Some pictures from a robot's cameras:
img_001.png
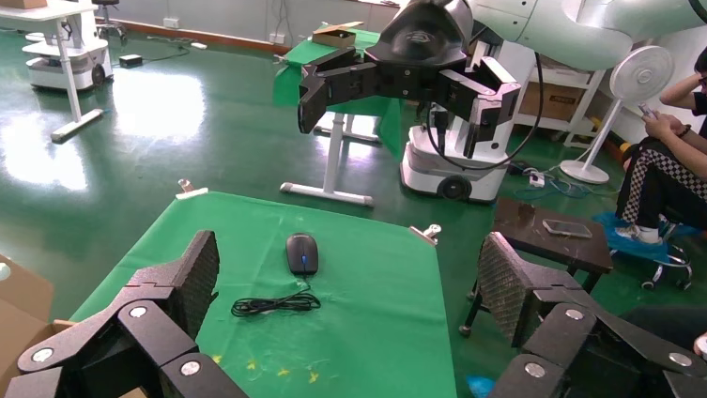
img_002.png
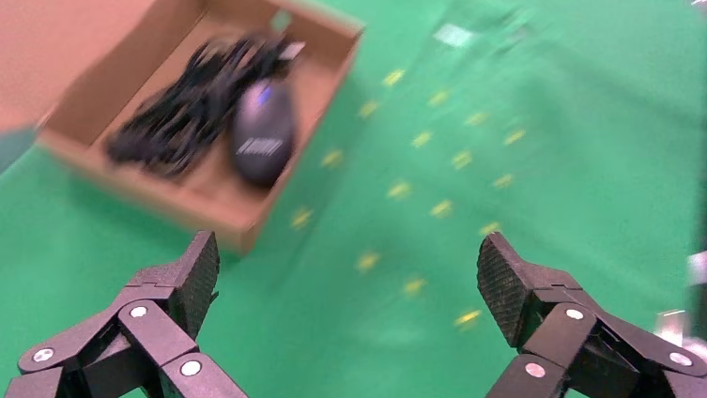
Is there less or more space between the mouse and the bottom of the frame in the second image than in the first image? more
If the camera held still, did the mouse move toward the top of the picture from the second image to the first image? no
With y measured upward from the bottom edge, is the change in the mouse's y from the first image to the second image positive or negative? positive
